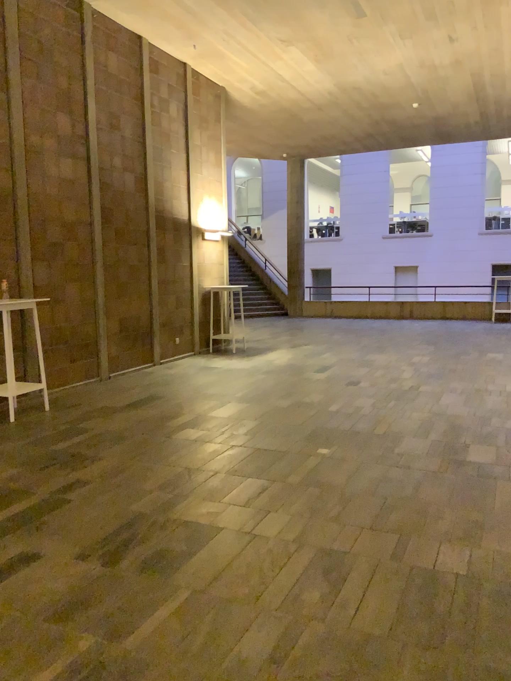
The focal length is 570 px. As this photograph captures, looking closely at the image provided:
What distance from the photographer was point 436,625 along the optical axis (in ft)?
7.48

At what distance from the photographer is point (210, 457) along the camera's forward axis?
4.34 m

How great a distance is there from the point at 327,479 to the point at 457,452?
113 cm

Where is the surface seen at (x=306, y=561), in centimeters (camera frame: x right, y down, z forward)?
(26, 113, 281)

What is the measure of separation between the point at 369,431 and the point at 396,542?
1913 millimetres

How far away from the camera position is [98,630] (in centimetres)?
227

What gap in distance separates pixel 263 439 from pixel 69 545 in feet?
6.78

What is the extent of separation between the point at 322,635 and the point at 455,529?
4.01 ft

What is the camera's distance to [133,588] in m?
2.58

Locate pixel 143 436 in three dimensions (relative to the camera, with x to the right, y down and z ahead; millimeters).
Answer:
(-954, 890, 4875)

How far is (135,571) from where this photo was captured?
2719 millimetres

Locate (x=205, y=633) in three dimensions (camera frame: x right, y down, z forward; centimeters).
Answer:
(-20, 119, 225)

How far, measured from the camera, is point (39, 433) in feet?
16.2

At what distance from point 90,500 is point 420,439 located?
260 cm

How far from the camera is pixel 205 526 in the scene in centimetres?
319

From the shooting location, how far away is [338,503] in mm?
3475

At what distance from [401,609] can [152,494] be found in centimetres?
180

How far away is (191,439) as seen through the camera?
4.80m
